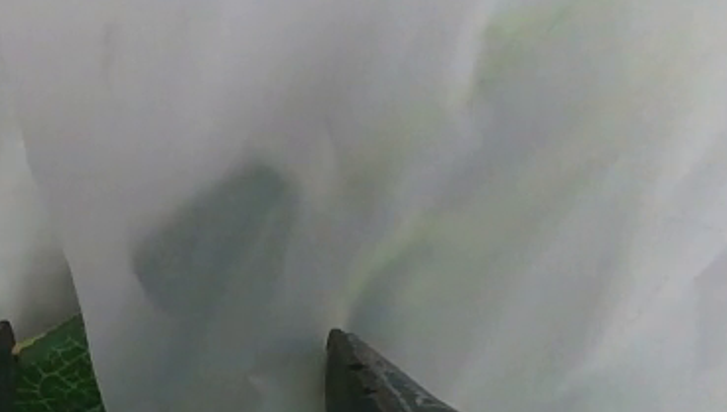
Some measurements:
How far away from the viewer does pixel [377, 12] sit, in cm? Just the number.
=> 17.6
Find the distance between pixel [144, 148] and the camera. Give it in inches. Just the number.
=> 7.0
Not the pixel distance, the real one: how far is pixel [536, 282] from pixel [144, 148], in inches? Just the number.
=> 3.4
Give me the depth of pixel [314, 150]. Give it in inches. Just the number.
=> 6.9
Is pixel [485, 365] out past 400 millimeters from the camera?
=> No
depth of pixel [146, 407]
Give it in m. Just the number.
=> 0.157
